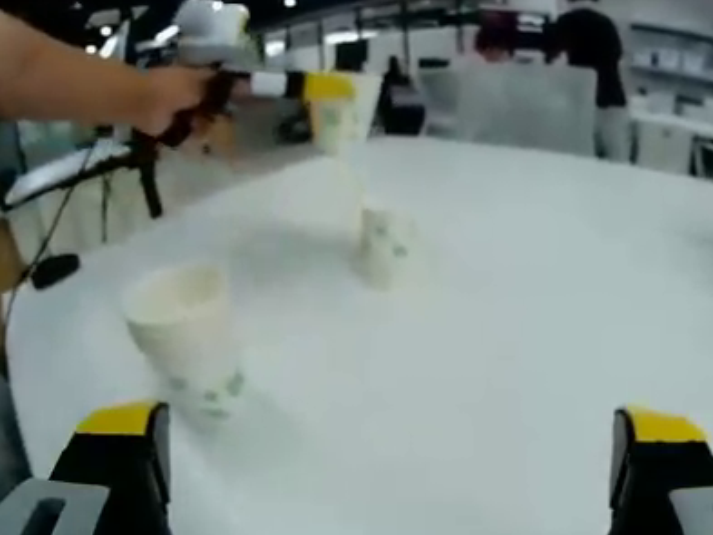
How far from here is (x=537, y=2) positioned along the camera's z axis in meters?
3.663

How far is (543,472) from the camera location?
0.192m

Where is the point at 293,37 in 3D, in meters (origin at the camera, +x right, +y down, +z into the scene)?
(-1.032, -3.492, 5.065)

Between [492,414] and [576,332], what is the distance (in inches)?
4.97

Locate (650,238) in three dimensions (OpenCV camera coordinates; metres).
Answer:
(0.429, -0.035, 0.443)

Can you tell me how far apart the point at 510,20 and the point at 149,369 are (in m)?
3.114

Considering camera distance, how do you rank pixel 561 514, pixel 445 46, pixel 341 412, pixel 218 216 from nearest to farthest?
1. pixel 561 514
2. pixel 341 412
3. pixel 218 216
4. pixel 445 46

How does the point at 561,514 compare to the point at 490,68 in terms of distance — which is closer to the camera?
the point at 561,514

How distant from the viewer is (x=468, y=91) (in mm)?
1083

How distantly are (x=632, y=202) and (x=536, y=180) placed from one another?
20.9cm

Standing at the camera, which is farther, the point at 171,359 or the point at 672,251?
the point at 672,251

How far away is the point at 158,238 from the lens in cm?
59.8

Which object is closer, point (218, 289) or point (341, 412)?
point (218, 289)

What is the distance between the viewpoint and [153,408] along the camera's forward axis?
10.1 cm

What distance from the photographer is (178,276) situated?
0.824ft

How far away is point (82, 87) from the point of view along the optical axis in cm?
25.4

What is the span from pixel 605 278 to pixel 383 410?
29.8cm

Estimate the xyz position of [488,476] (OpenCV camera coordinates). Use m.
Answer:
(0.077, 0.129, 0.199)

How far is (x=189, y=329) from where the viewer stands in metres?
0.204

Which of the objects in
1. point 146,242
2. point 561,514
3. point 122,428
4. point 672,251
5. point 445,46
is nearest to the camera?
point 122,428

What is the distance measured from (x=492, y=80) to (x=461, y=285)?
910 millimetres

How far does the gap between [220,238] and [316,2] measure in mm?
5792

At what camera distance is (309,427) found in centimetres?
25.2
